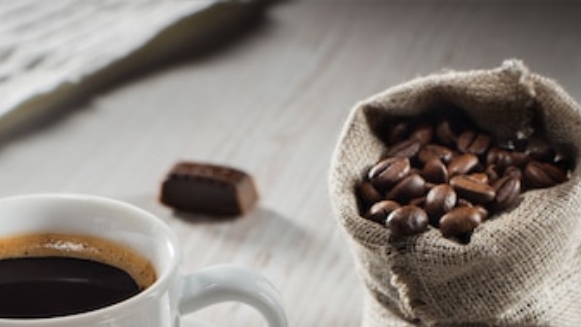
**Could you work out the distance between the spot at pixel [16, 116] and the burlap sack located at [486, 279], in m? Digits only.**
0.28

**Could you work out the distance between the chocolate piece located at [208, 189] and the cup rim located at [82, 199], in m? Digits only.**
0.17

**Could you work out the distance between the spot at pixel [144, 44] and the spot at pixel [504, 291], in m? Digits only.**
0.32

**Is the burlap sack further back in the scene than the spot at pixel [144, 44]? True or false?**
false

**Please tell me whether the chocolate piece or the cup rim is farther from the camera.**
chocolate piece

